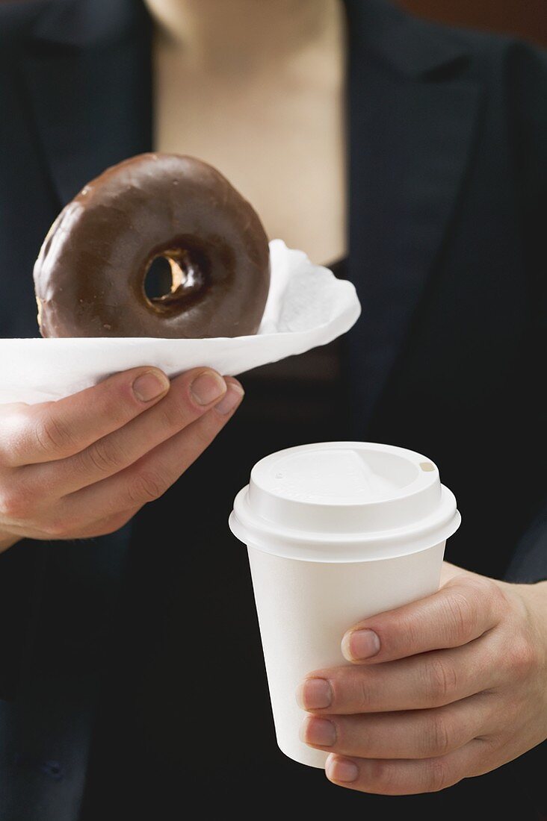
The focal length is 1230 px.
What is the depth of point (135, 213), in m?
0.495
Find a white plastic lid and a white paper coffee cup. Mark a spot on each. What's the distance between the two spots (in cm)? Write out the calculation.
White plastic lid: at (344, 502), depth ~ 44.8 cm
White paper coffee cup: at (335, 555), depth ~ 44.6 cm
Gap across the image ~ 1.9 cm
Depth gap = 44.8 - 44.6 = 0.2 cm
Straight-line distance = sqrt(gap across the image**2 + depth gap**2) = sqrt(1.9**2 + 0.2**2) = 1.9 cm
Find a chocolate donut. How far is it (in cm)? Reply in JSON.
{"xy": [147, 232], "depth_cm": 49.9}
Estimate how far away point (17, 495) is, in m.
0.485
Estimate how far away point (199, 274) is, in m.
0.521
